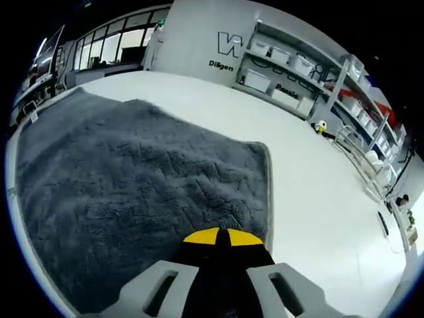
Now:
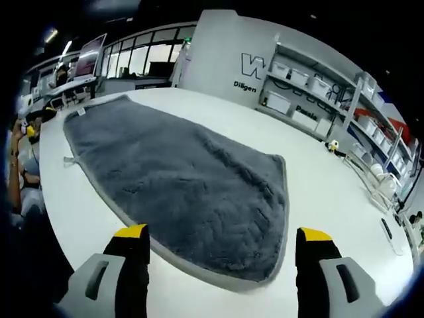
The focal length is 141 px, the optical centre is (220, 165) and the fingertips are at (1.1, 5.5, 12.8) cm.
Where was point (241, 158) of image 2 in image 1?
[207, 153]
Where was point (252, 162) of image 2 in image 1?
[221, 157]
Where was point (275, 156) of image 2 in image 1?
[256, 145]
